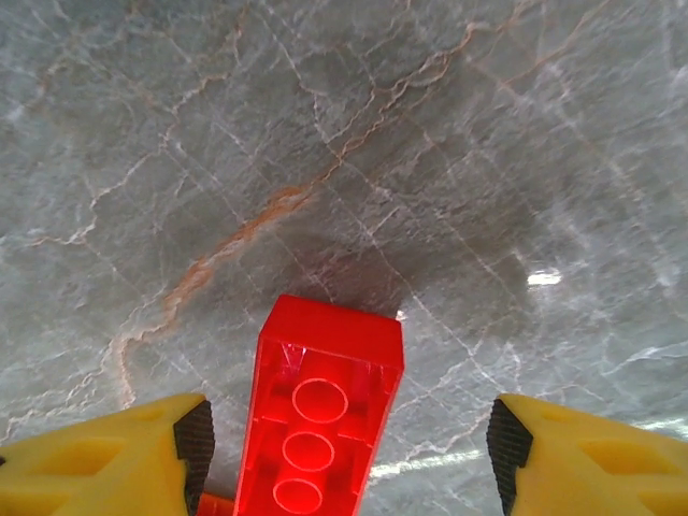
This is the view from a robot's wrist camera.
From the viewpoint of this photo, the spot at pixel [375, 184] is 98 mm away.
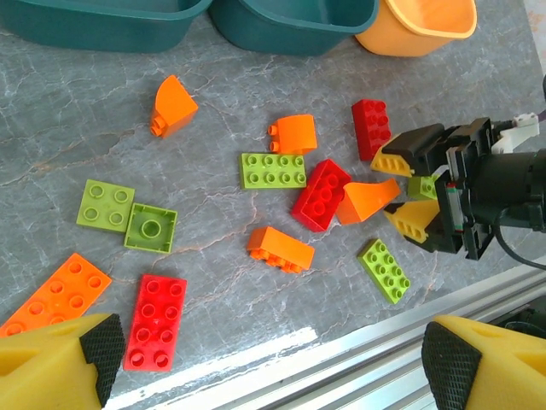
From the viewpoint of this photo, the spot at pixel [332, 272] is 328 mm away.
